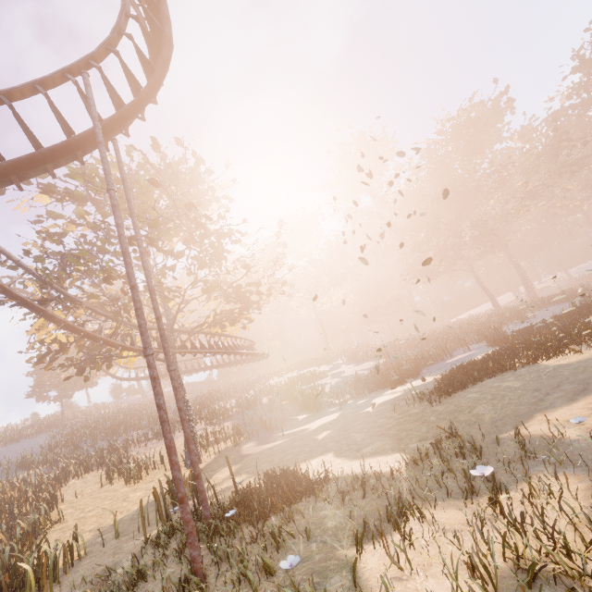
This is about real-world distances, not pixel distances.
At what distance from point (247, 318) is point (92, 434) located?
1073 inches

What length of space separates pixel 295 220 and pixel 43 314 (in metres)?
43.3

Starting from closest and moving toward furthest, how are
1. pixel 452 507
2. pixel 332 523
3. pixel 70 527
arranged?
pixel 452 507, pixel 332 523, pixel 70 527

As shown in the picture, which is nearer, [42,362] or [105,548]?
[105,548]

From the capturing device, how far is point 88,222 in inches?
654

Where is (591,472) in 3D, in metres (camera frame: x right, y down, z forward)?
(4.47, 2.66, 4.48)

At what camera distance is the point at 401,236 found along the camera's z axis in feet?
160

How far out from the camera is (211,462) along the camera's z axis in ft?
52.1

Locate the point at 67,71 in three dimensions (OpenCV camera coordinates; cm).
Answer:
(-599, -587, 774)

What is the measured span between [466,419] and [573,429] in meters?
2.43

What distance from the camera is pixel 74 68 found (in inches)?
309

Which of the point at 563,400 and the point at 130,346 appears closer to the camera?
the point at 563,400

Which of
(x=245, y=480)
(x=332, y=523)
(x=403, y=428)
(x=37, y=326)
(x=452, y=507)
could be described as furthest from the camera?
(x=37, y=326)

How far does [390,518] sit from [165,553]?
4.49 m

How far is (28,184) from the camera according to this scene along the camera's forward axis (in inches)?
640

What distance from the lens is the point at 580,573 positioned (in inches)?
105

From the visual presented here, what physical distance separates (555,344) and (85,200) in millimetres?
23789

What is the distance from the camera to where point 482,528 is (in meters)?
3.82

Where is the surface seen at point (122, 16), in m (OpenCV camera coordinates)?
(-5.05, -8.15, 8.62)

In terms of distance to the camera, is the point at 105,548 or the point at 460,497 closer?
the point at 460,497

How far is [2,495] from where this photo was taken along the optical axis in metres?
18.4

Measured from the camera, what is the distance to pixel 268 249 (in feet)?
68.6

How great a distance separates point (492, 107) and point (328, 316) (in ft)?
171
